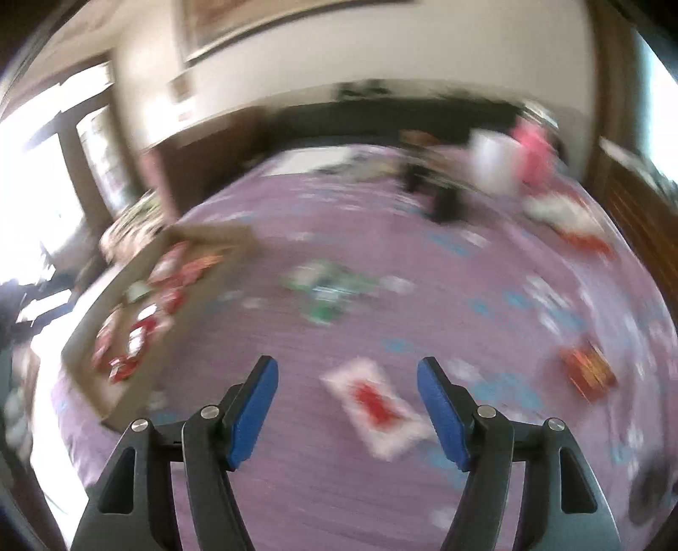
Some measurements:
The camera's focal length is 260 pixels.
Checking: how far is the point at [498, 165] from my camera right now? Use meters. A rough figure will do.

0.35 metres.

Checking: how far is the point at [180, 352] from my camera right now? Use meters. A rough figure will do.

0.23 metres.

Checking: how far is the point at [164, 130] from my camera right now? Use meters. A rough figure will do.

1.85 metres.

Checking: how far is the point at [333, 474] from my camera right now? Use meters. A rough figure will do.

0.14 metres.

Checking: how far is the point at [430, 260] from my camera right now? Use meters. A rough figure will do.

0.28 metres.

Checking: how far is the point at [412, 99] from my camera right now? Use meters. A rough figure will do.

1.16 metres.

